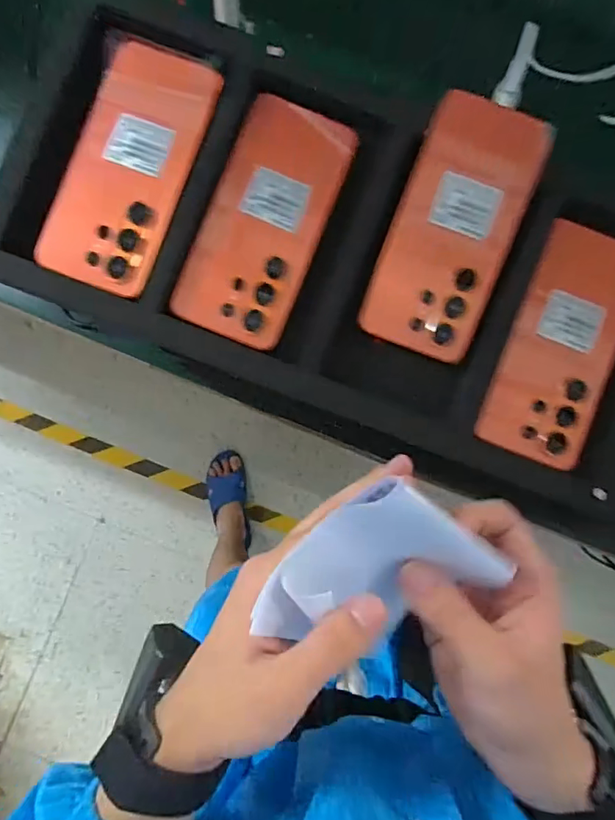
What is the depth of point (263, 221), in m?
0.36
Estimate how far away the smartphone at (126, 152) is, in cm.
35.9
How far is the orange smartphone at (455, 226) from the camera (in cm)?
35.8
